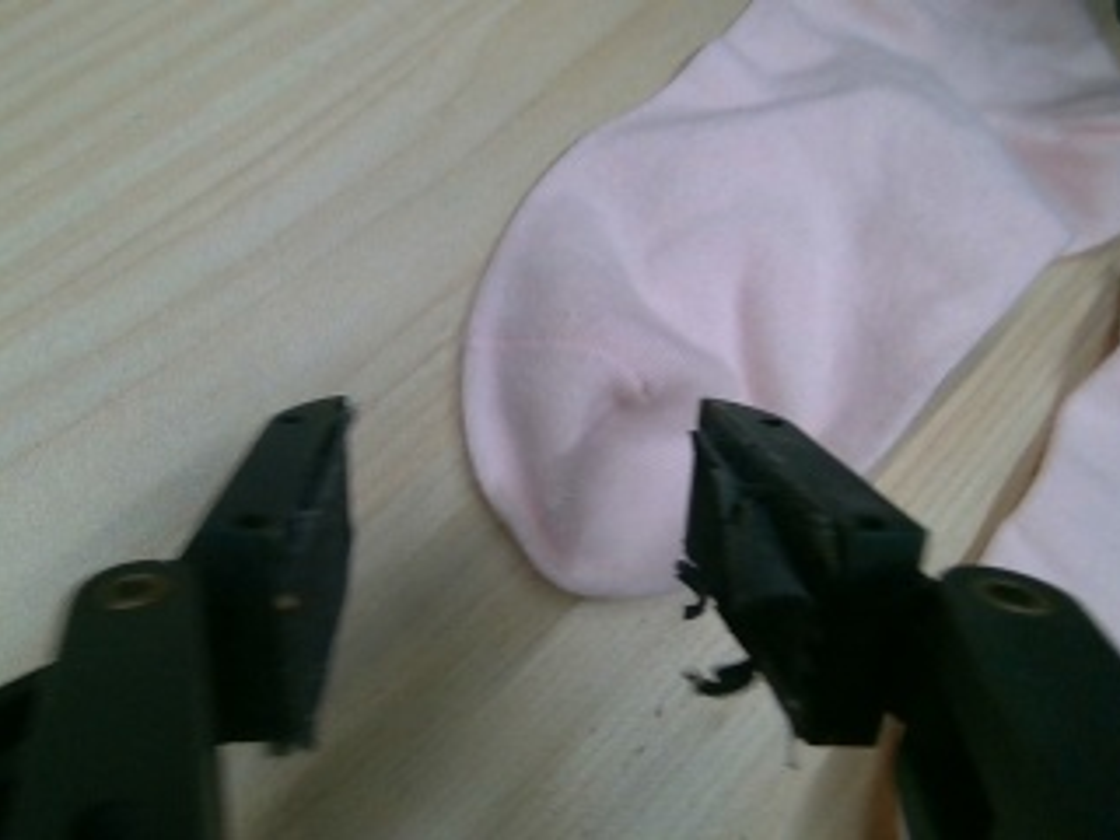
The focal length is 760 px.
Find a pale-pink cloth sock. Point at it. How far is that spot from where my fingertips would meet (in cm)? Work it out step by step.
Where the fingertips would meet: at (523, 470), depth ≈ 11.4 cm
Pale-pink cloth sock: at (775, 246), depth ≈ 15.4 cm
Ahead = object depth - fingertip depth = 15.4 - 11.4 = 4.0 cm
Right of the fingertips ≈ 5.5 cm
Down from the fingertips ≈ -4.3 cm
Distance = √(ahead² + right² + down²) = √(4.0² + 5.5² + (-4.3)²) = 8.0 cm
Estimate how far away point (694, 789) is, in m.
0.121
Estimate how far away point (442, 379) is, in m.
0.135
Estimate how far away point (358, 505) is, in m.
0.127
